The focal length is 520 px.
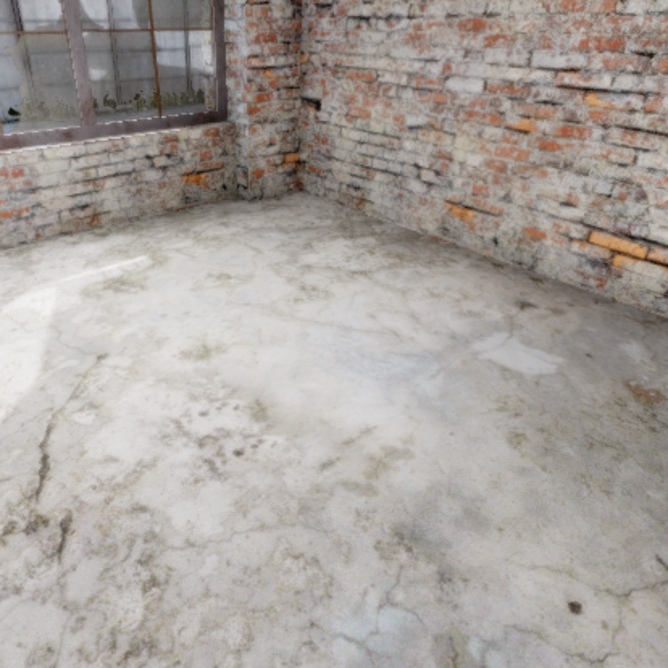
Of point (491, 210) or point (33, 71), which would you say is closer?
point (491, 210)

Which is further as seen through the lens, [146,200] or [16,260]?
[146,200]

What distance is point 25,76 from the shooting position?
14.7 metres

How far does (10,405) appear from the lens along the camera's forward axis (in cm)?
216

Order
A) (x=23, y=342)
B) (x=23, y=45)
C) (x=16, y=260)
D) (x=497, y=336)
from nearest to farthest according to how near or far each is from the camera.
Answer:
(x=23, y=342)
(x=497, y=336)
(x=16, y=260)
(x=23, y=45)

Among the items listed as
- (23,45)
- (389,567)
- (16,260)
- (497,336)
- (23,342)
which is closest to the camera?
(389,567)

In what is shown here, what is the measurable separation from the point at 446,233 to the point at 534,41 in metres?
1.38

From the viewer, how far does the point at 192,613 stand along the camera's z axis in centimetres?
152

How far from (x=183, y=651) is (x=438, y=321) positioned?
2.12m

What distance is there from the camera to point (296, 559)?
1701 mm

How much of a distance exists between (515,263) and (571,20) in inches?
59.0

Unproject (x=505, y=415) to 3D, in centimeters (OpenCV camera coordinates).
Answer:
(72, 34, 240)

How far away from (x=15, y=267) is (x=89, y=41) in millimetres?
16282

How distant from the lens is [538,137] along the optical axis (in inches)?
132

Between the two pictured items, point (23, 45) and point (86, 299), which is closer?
point (86, 299)

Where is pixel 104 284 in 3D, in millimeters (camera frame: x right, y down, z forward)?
(-1508, -326, 3186)

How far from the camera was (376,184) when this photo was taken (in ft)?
14.4

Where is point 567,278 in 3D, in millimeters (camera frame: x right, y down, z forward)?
(1482, -381, 3573)

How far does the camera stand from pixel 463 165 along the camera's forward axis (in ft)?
12.4

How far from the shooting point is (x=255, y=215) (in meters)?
4.46

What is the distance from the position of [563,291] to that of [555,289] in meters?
0.05

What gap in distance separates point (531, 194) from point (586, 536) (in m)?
2.32

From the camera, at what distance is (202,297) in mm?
3120
